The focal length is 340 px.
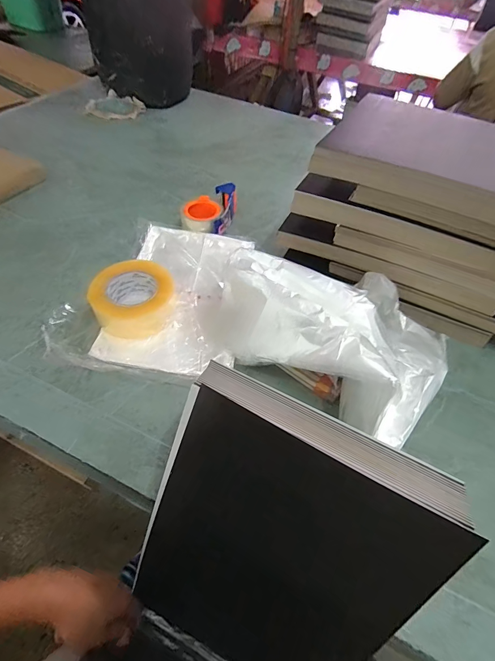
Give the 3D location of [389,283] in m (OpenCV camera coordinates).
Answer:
(0.226, -0.075, 0.541)

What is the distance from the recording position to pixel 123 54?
1.07 m

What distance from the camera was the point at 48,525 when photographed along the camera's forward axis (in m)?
1.17

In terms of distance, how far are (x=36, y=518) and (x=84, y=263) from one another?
1021 millimetres

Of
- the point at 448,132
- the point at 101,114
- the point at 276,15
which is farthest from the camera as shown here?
the point at 276,15

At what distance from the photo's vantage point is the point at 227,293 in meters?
0.54

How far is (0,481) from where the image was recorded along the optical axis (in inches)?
48.73

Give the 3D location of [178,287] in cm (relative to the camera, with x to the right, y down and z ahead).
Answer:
(-12.3, -7.7, 60.8)

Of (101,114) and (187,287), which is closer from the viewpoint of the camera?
(187,287)

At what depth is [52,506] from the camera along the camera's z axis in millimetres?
1198

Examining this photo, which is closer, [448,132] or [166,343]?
[166,343]

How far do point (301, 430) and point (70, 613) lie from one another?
0.924ft

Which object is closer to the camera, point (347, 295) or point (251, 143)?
point (347, 295)

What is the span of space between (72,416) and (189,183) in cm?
64.8

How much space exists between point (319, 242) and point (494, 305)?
29.1 centimetres

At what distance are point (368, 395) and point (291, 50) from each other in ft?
6.93

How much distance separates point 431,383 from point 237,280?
0.31m

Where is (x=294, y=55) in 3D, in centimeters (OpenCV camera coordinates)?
(25.3, -148.3, 183.2)

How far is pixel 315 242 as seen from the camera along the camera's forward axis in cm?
60.0

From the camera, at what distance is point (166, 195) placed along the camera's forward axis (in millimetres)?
828

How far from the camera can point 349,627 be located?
48.6 cm

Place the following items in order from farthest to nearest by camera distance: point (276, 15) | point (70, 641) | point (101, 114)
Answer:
1. point (276, 15)
2. point (101, 114)
3. point (70, 641)

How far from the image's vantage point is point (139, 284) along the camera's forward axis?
0.60 m
